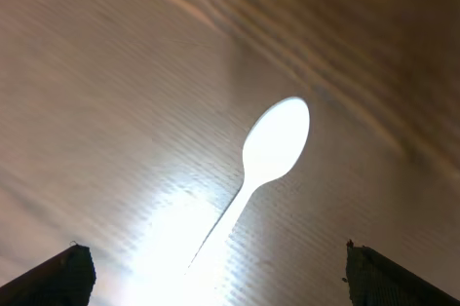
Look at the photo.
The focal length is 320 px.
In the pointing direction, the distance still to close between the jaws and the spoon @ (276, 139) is 123mm.
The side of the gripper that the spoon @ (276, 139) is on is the right.
